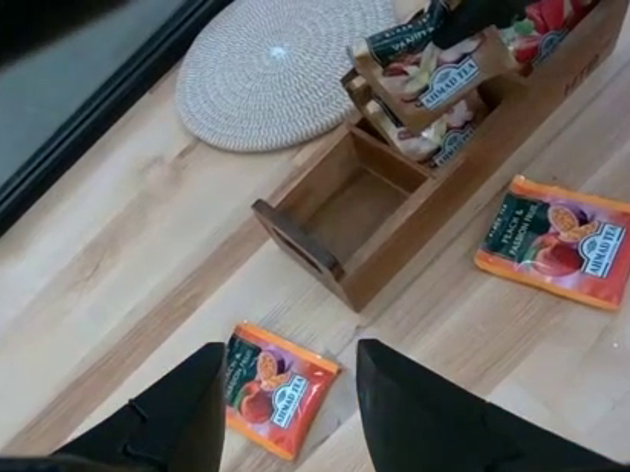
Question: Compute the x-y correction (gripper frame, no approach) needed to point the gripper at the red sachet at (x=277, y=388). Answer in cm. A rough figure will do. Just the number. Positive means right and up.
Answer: (1, -11)

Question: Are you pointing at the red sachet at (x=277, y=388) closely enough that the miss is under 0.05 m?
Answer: no

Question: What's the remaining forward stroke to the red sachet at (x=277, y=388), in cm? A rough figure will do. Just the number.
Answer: 17

